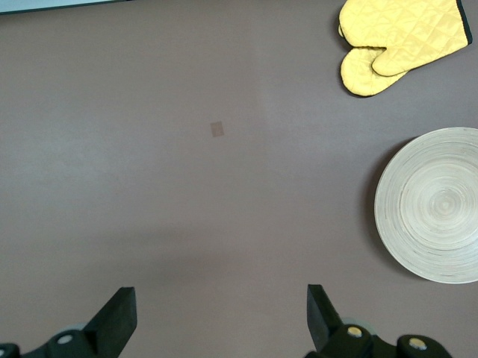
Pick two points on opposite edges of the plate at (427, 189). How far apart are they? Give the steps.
Actual size ≈ 27.6 cm
Edge pixels: (426, 134), (426, 278)
Size in the image = 278 - 134 = 144 px
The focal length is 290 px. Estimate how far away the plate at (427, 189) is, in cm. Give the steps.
Depth = focal length · actual size / size in the image = 290 · 27.6 / 144 = 55.6 cm
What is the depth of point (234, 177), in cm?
59.4
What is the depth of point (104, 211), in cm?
60.8
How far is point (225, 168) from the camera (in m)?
0.59
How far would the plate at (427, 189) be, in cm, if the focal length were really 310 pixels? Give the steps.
Depth = focal length · actual size / size in the image = 310 · 27.6 / 144 = 59.4 cm
